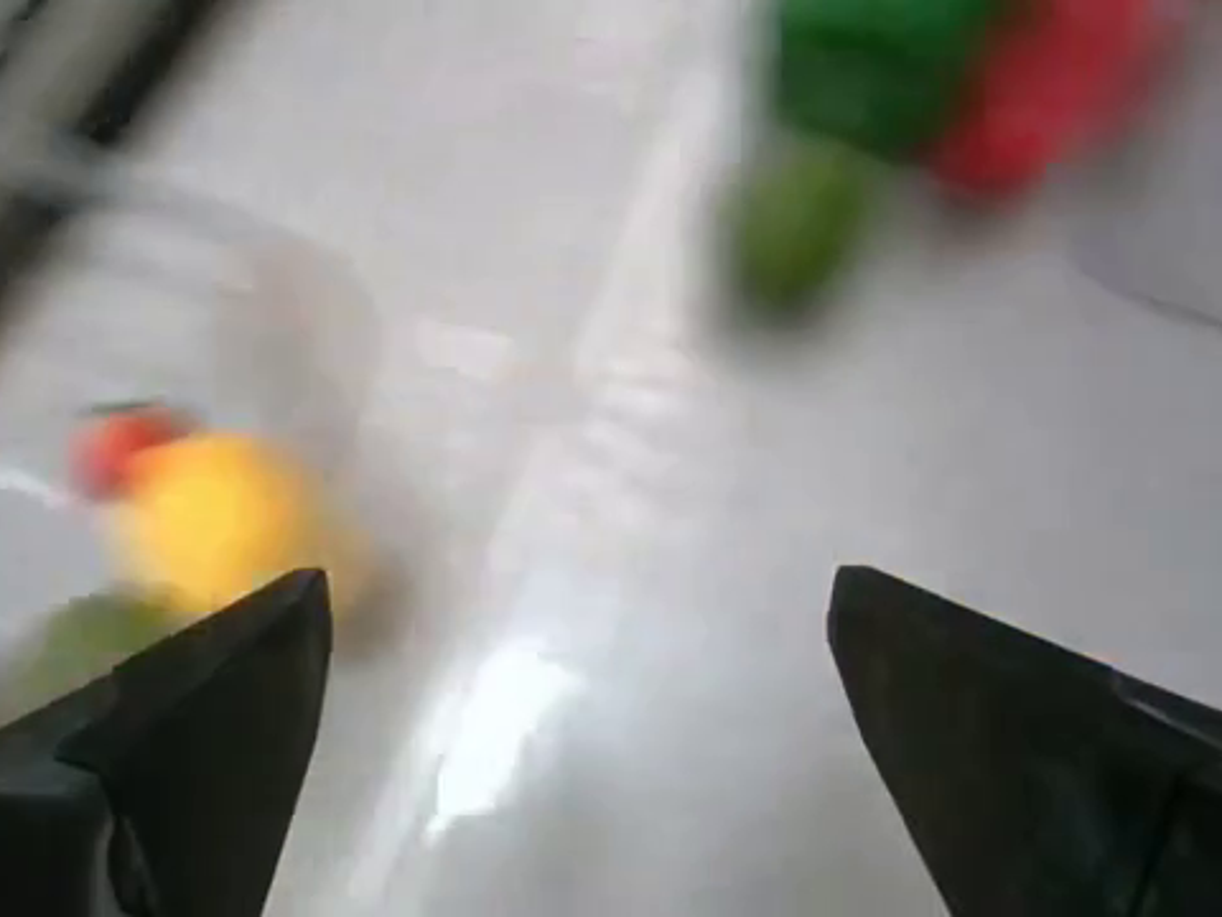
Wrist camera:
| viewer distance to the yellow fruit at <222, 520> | 22 cm |
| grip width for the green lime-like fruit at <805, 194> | 4 cm |
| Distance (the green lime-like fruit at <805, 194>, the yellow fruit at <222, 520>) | 19 cm |
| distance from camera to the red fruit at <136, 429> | 26 cm |
